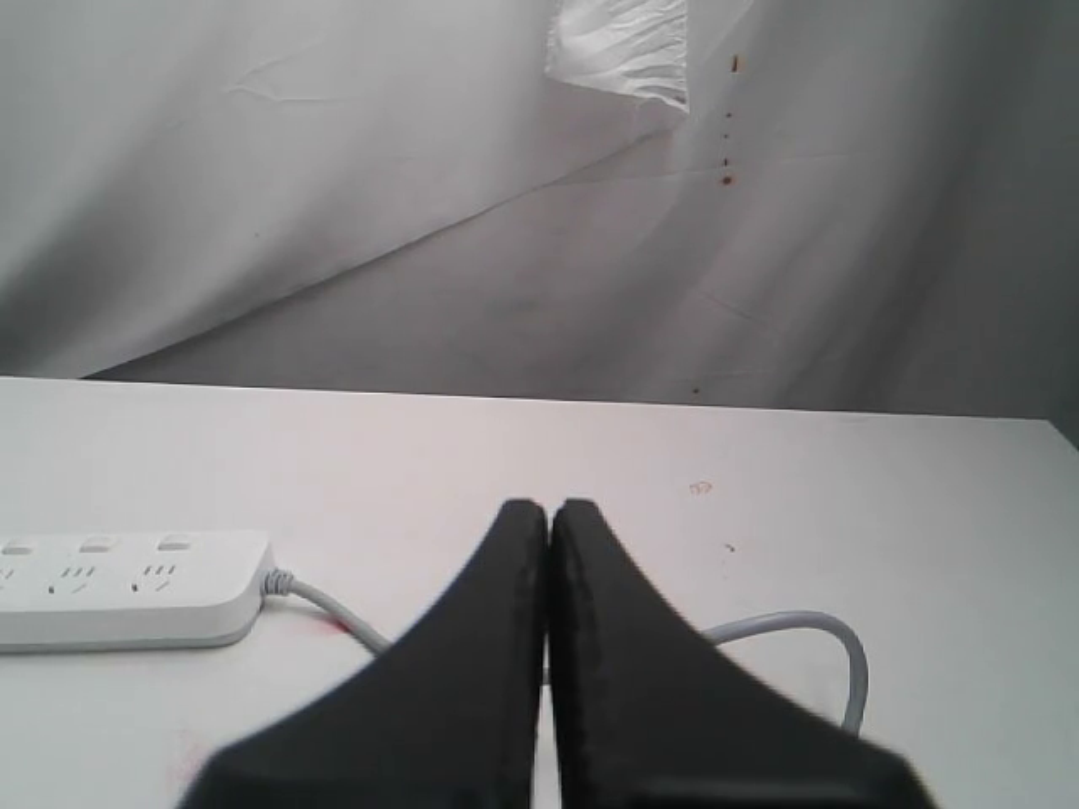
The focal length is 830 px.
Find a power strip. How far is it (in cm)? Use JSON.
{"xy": [76, 590], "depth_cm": 41.4}
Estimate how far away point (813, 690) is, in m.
0.413
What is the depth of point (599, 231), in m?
0.915
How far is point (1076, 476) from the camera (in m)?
0.601
